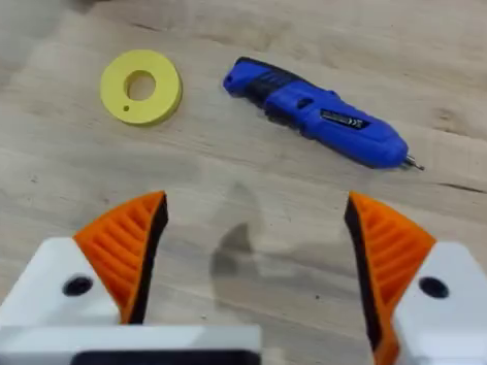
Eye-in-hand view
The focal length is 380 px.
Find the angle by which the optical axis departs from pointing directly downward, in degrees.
10

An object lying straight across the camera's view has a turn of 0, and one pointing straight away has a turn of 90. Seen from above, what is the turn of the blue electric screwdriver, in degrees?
31

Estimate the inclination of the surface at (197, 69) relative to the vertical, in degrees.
90

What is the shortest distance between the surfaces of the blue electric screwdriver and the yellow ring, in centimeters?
5.0

